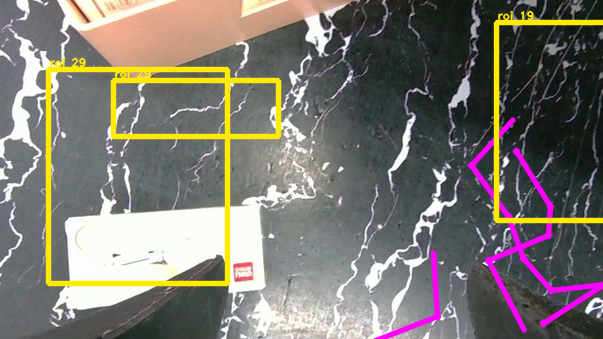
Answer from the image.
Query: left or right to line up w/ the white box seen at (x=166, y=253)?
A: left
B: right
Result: A
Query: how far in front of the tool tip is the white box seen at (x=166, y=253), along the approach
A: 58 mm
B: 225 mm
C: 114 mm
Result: A
